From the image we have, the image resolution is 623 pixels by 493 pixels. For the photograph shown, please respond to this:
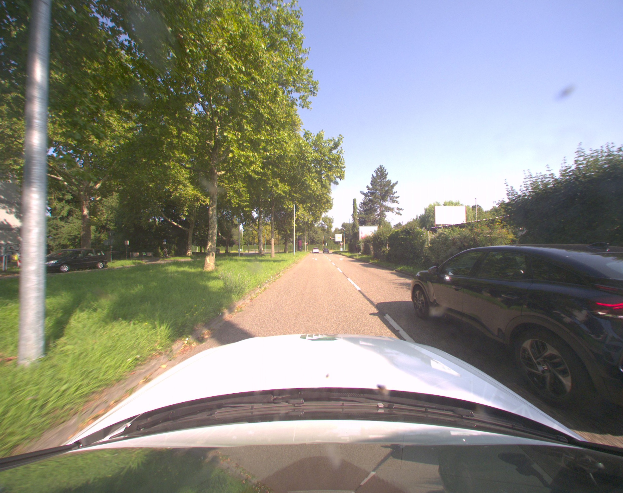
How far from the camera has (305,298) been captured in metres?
7.15

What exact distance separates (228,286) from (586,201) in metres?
8.71

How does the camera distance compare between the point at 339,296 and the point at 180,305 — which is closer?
the point at 180,305

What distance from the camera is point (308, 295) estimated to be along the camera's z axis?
744 cm

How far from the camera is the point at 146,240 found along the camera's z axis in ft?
142

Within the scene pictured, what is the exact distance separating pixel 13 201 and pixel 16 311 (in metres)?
33.9

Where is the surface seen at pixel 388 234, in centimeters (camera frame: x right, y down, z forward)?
(681, -100, 2181)

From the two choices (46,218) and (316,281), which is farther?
(46,218)

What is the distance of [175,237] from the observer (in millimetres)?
45336

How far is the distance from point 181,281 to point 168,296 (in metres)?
2.39

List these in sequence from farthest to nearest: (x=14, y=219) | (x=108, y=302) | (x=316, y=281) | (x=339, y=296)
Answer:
(x=14, y=219), (x=316, y=281), (x=339, y=296), (x=108, y=302)

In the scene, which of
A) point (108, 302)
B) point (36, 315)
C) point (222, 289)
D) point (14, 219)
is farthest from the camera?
point (14, 219)

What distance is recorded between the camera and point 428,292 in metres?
4.56

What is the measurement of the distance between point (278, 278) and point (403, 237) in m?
9.17

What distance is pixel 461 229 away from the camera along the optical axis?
9.89 m

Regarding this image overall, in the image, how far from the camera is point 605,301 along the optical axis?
6.00ft

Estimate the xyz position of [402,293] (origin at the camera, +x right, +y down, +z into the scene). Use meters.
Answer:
(2.83, 1.57, 7.62)

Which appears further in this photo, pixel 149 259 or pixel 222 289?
pixel 149 259

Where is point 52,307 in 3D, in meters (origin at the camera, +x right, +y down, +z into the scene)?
(-5.10, 1.19, 4.52)

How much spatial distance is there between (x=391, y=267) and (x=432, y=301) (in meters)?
11.9

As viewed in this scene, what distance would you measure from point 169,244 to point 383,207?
1724 inches

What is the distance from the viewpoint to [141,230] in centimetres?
4320

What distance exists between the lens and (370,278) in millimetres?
11209
